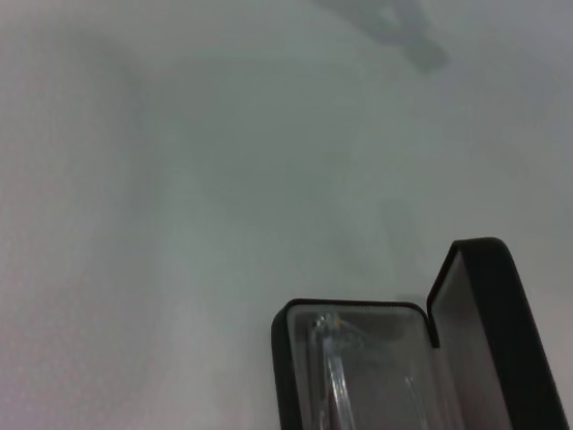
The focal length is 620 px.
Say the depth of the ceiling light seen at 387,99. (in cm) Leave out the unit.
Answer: Not in this picture
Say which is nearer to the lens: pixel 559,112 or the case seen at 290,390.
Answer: case seen at 290,390
